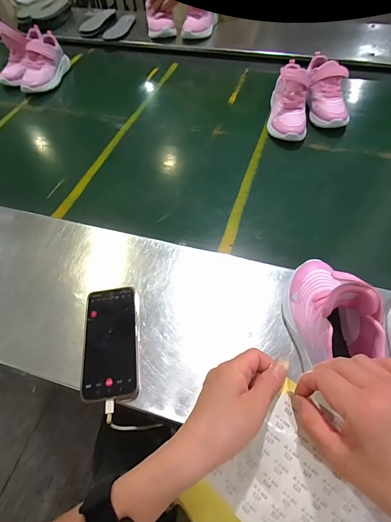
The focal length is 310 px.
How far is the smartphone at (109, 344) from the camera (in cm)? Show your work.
Opposite edges: (108, 289), (110, 399)
True span parallel to the image plane ≈ 16.0 cm
Apparent span = √((110 - 108)² + (399 - 289)²) = 110 px
Depth = focal length × true span / apparent span = 310 × 16.0 / 110 = 45.1 cm
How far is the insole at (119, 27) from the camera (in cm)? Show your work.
Opposite edges: (106, 40), (134, 14)
True span parallel to the image plane ≈ 12.1 cm
Apparent span = √((134 - 106)² + (40 - 14)²) = 38 px
Depth = focal length × true span / apparent span = 310 × 12.1 / 38 = 98.7 cm
